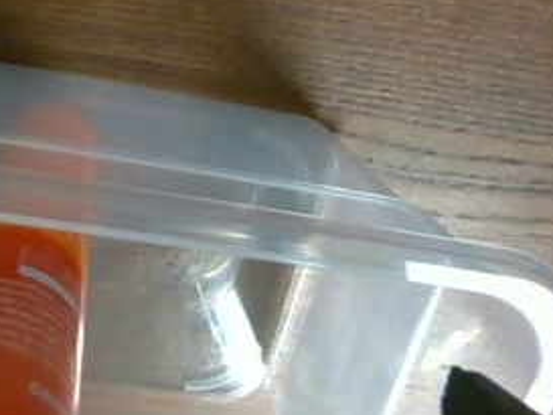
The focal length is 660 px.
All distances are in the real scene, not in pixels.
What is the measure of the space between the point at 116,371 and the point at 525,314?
15.5 cm

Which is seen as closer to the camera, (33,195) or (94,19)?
(33,195)

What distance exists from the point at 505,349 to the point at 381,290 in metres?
0.048

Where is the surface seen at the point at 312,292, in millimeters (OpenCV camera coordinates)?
(11, 28, 229)

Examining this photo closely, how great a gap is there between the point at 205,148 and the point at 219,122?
0.012 meters

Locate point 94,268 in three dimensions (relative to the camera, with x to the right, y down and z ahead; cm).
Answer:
(-6.0, 2.0, 21.1)

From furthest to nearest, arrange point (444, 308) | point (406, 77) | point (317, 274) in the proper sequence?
point (317, 274)
point (406, 77)
point (444, 308)

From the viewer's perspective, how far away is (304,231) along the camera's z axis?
109 millimetres

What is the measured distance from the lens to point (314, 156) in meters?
0.196

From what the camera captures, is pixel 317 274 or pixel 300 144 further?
pixel 317 274

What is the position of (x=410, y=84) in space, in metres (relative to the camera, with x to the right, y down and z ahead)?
(0.038, -0.037, 0.205)

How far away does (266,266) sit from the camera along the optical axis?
224 millimetres

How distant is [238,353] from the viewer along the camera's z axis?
23.9 centimetres

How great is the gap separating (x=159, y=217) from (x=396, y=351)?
0.087 meters

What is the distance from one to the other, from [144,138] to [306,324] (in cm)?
8.6

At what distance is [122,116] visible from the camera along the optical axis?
18.6cm

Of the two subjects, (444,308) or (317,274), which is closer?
(444,308)

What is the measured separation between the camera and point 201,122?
7.44 inches

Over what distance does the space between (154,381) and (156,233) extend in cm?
15.4

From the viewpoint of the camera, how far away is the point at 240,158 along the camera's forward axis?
0.181 metres

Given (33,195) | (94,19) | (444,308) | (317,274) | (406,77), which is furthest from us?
(317,274)

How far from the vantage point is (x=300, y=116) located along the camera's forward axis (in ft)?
0.665

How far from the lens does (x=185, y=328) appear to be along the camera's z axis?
0.230 metres
